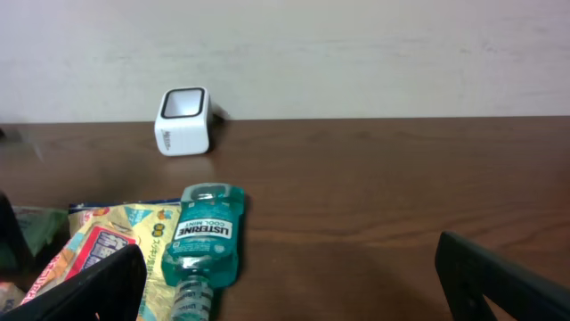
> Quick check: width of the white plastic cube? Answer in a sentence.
It measures about 9.4 centimetres.
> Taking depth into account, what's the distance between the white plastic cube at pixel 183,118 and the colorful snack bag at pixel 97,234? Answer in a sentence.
They're about 24.5 centimetres apart.
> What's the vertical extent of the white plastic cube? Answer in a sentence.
Its top is 8.8 centimetres up.
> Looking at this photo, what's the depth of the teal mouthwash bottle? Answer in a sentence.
It's roughly 26.5 centimetres from the lens.
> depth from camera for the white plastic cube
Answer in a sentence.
That's 47.9 centimetres.
